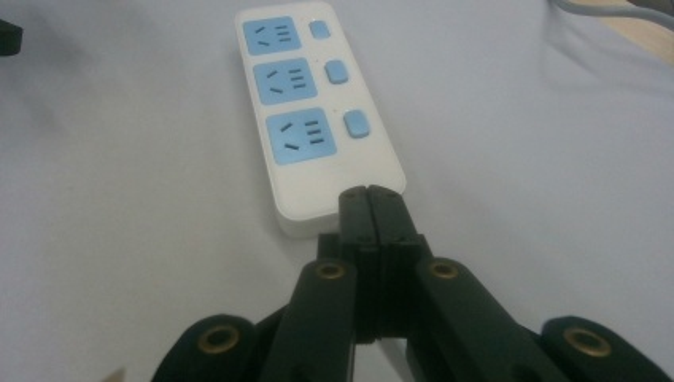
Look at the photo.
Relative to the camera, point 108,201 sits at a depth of 200 millimeters.
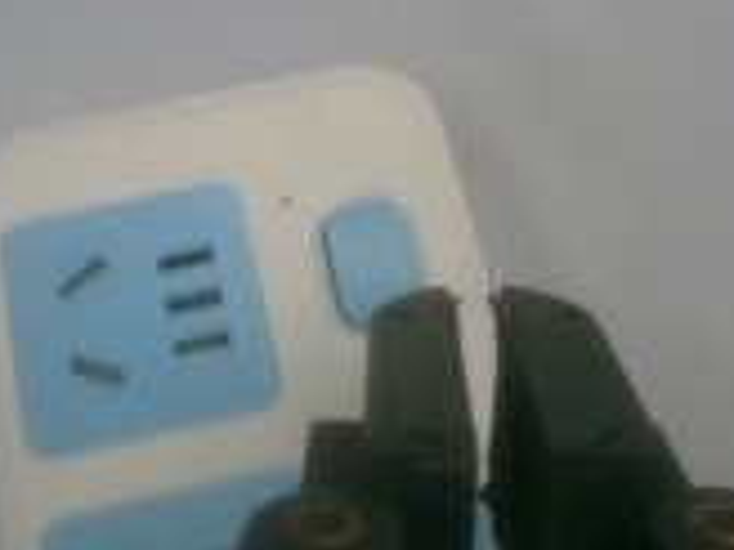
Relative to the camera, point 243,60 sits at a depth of 180 millimeters.
